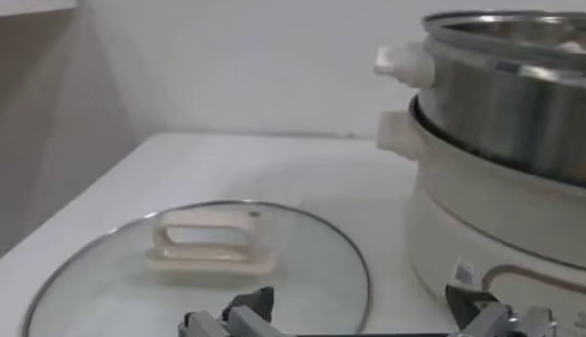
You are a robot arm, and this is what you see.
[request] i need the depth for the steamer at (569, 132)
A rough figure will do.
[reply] 228 mm
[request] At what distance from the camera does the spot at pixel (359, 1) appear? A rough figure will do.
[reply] 634 mm
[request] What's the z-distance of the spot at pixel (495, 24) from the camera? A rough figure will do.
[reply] 420 mm
